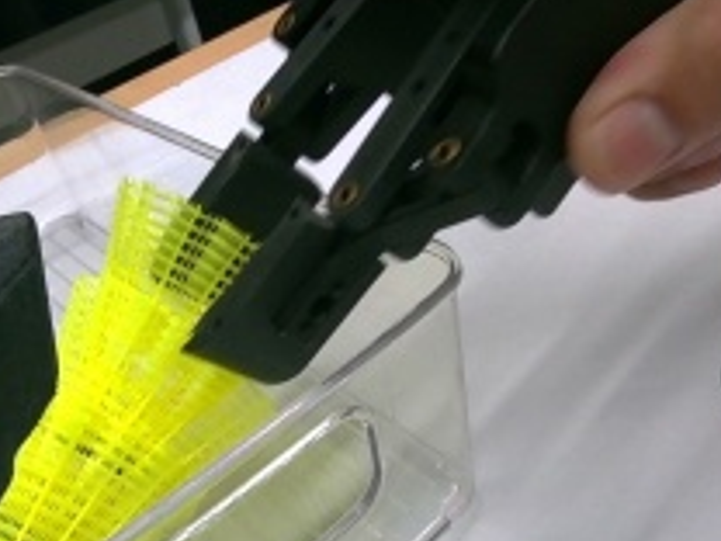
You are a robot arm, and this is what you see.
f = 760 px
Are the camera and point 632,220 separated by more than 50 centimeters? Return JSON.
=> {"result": false}
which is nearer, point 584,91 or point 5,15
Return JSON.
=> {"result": "point 584,91"}
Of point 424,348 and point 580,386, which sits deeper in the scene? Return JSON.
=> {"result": "point 580,386"}
